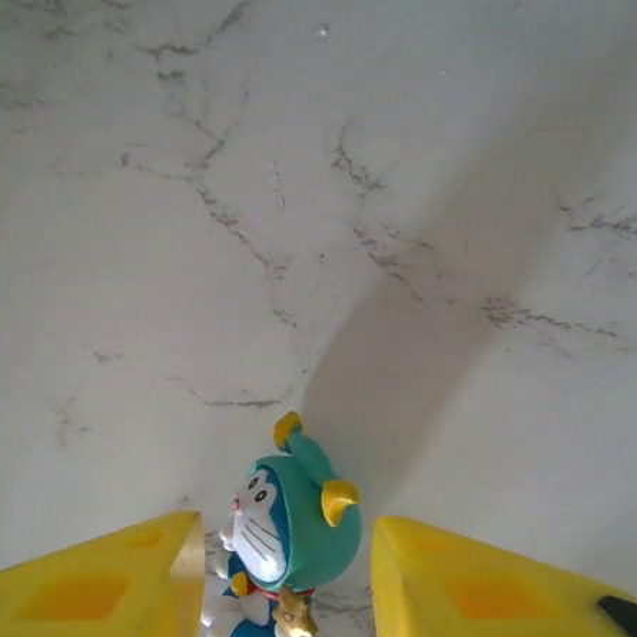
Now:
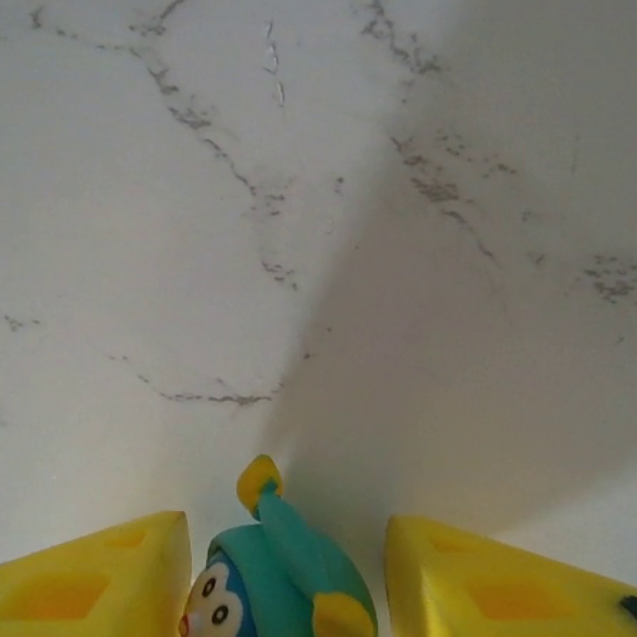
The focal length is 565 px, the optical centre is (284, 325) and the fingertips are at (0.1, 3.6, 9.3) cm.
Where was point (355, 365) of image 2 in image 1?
[337, 376]
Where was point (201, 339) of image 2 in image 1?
[232, 363]
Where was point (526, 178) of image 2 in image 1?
[438, 251]
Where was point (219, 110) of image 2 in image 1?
[243, 214]
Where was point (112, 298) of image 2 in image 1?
[170, 337]
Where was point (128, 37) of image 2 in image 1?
[183, 171]
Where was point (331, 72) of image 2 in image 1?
[313, 189]
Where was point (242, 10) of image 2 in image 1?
[257, 154]
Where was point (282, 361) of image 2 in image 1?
[288, 375]
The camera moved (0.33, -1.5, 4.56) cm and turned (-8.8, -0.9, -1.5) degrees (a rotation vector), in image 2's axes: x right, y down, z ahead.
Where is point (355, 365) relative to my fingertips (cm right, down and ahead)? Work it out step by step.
Same point in image 1: (337, 376)
Lens distortion: small
With the camera's turn undone = (337, 376) rotated by (8.8, 0.9, 1.5) degrees = (346, 291)
Disparity in y = 291 - 365 = -74 px
Pixels from centre = 291 - 325 = -34 px
Depth = (focal length × move down - pixels from centre × move ahead) / disparity = (565 × (-1.5) - (-34) × 4.56) / (-74) = (-847.5 - (-155.04)) / (-74) = -692.46 / (-74) = 9.4 cm
Right of the camera = (x - centre x) × depth / focal length = (355 - 284) × 9.4 / 565 = 1.2 cm
Down from the camera = (y - centre y) × depth / focal length = (365 - 325) × 9.4 / 565 = 0.7 cm
Offset = (right, down, depth) - fingertips = (1.2, 0.7, 9.4) - (0.1, 3.6, 9.3) = (1.1, -2.9, 0.1) cm
If I closed now, would that point be between the fingertips? no
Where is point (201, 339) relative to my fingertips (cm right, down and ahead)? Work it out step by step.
Same point in image 1: (232, 363)
Lens distortion: small
With the camera's turn undone = (232, 363) rotated by (8.8, 0.9, 1.5) degrees = (241, 275)
Disparity in y = 275 - 339 = -64 px
Pixels from centre = 275 - 325 = -50 px
Depth = (focal length × move down - pixels from centre × move ahead) / disparity = (565 × (-1.5) - (-50) × 4.56) / (-64) = (-847.5 - (-228)) / (-64) = -619.5 / (-64) = 9.7 cm
Right of the camera = (x - centre x) × depth / focal length = (201 - 284) × 9.7 / 565 = -1.4 cm
Down from the camera = (y - centre y) × depth / focal length = (339 - 325) × 9.7 / 565 = 0.2 cm
Offset = (right, down, depth) - fingertips = (-1.4, 0.2, 9.7) - (0.1, 3.6, 9.3) = (-1.5, -3.4, 0.4) cm
If I closed now, would that point be between the fingertips? no
